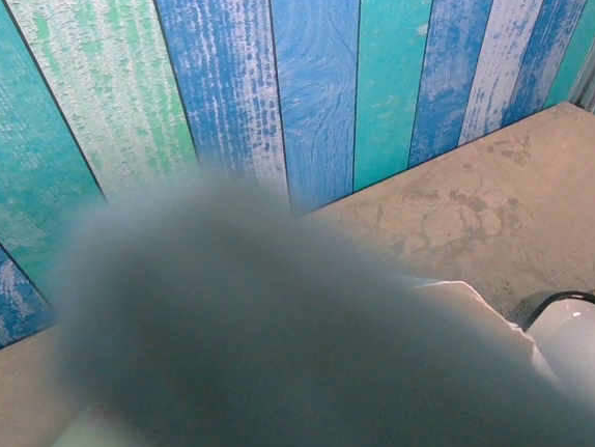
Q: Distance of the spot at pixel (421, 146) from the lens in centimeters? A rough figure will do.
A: 56
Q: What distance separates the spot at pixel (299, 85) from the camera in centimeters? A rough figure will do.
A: 41
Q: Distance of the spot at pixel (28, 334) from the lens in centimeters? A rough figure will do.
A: 42
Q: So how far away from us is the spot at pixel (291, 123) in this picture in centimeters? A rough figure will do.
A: 43
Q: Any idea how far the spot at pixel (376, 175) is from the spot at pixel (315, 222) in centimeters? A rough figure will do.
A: 12
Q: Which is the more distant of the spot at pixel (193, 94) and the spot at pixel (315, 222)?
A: spot at pixel (315, 222)
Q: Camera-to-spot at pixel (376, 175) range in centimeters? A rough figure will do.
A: 55
